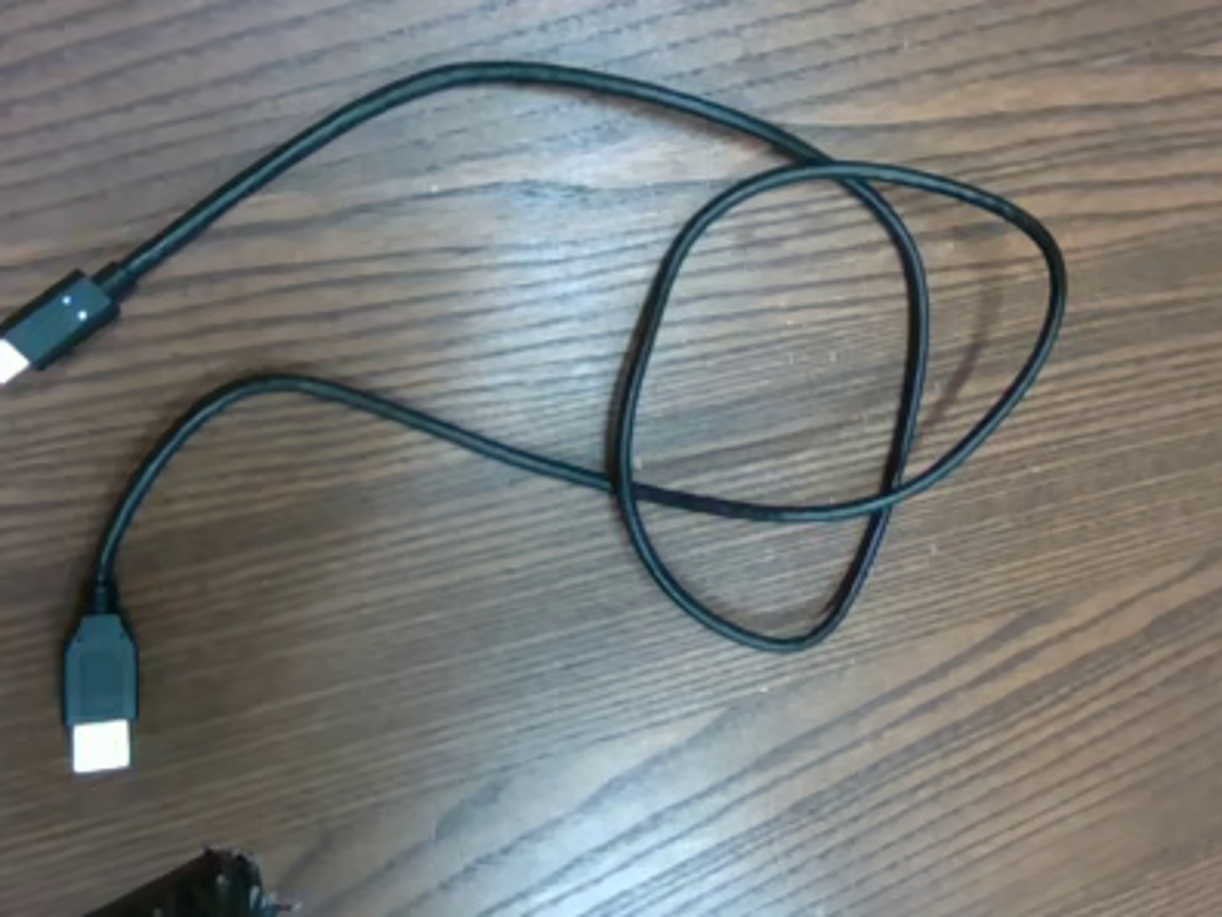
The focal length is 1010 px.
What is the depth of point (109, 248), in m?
0.23
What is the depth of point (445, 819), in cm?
28.8
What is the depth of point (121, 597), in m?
0.25
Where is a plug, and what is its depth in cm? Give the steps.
Pixel: (100, 653)
Endpoints: (100, 615), (100, 770)
Span in pixels = 770 − 615 = 155 px
Actual span ≈ 4.0 cm
Distance = focal length × actual span ÷ span in pixels = 1010 × 4.0 ÷ 155 = 26.1 cm
